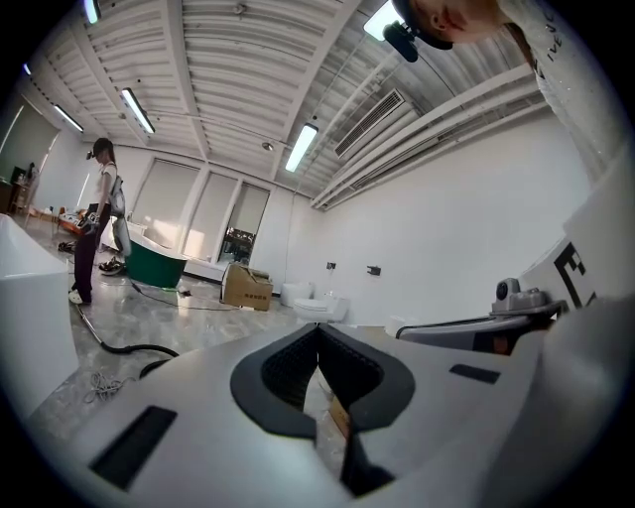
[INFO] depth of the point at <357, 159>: 2.07 meters
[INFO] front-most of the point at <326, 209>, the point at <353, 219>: the point at <353, 219>
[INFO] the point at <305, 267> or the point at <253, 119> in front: the point at <253, 119>
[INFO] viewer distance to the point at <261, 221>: 3.51 meters
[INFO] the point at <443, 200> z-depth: 1.28 meters
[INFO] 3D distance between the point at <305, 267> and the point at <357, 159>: 2.71 meters
